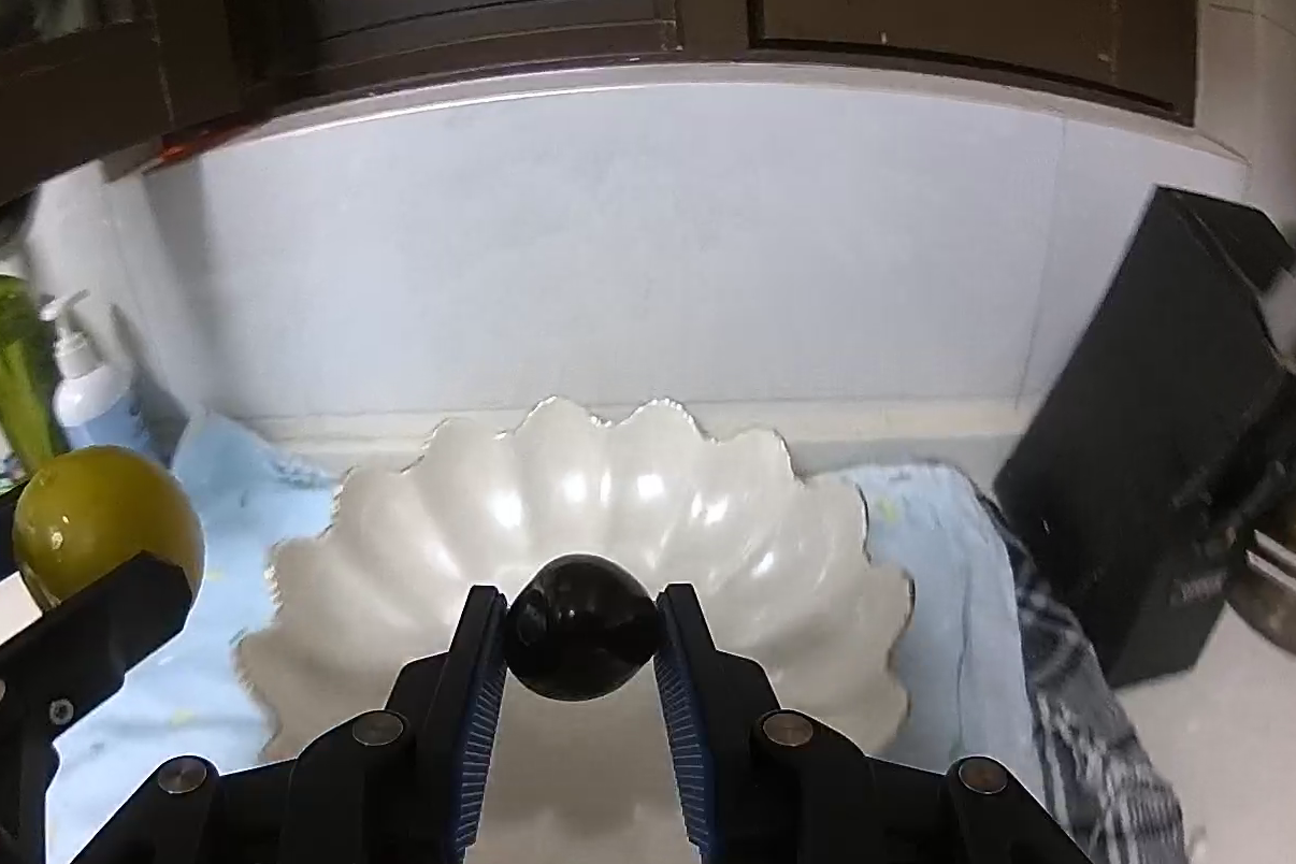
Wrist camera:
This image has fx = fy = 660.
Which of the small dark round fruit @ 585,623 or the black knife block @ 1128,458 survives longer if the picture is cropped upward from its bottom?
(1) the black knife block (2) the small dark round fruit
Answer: (1) the black knife block
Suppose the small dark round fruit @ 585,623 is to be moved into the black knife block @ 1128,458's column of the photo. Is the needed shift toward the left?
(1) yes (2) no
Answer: (2) no
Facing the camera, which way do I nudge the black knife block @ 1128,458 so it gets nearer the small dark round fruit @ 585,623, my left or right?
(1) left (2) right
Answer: (2) right
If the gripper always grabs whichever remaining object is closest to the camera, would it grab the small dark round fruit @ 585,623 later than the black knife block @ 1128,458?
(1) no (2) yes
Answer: (1) no
